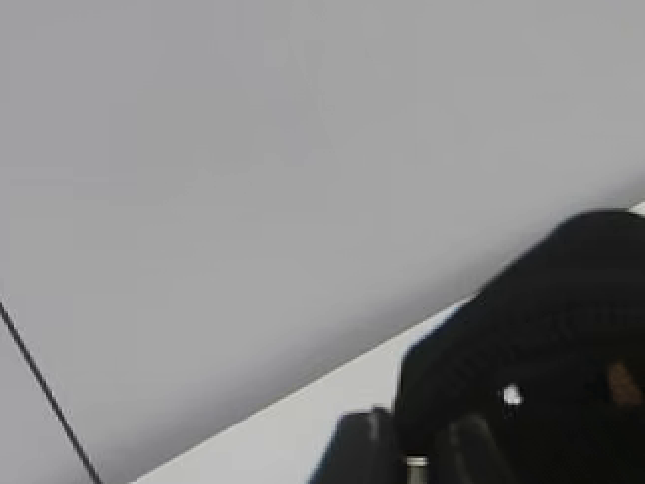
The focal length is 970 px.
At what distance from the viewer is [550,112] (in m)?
0.524

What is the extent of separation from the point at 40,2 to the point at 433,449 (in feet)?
1.086

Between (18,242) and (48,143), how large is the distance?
0.046 metres

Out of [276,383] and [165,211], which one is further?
[276,383]

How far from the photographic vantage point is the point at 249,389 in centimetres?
51.1

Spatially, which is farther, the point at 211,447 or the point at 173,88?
the point at 211,447

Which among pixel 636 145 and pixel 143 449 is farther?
pixel 636 145

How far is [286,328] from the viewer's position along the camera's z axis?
19.94 inches

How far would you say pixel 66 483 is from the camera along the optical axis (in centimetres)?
48.5

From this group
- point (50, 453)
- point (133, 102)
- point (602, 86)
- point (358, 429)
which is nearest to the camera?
point (358, 429)

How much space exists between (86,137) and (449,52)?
0.180 meters

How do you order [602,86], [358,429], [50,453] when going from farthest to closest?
[602,86] > [50,453] > [358,429]

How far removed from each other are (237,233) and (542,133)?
0.180m

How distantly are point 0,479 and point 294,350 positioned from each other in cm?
15.1

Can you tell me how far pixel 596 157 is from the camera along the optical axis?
0.552 meters

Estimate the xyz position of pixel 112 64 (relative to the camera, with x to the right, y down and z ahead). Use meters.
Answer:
(-0.087, -0.074, 0.413)

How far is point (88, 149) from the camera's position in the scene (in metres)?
0.424

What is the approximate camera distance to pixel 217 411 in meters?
0.508

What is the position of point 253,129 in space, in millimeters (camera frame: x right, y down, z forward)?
(-32, -52, 452)

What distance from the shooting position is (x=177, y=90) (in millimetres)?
429

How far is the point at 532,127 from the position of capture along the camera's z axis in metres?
0.523

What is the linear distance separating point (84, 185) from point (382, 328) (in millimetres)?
185

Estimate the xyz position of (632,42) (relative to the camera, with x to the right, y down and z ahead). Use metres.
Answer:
(0.171, -0.110, 0.529)
